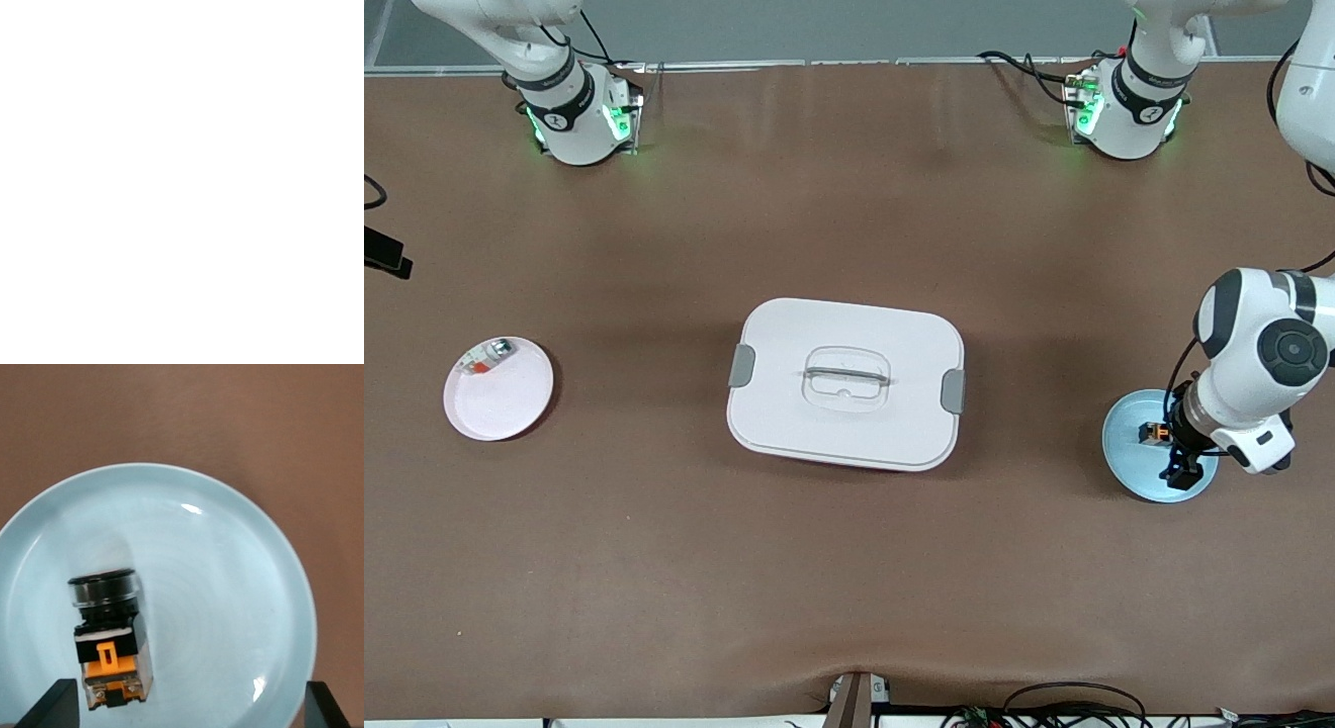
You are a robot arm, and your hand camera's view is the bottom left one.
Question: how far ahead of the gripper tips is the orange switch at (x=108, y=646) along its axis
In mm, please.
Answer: 25 millimeters.

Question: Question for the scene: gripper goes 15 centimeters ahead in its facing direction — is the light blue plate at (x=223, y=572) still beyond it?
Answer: No.

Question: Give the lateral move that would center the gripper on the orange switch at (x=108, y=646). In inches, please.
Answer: Left by 1.6 inches.

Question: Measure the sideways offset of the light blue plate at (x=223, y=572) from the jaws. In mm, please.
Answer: Right by 14 millimeters.

